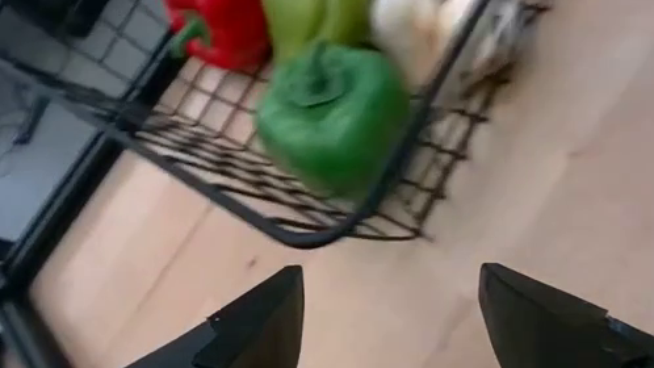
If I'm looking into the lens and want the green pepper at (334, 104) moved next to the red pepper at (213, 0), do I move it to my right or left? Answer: right
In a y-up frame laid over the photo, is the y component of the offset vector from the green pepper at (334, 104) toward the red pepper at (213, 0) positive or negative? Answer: positive
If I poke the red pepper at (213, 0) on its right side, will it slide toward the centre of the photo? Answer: no
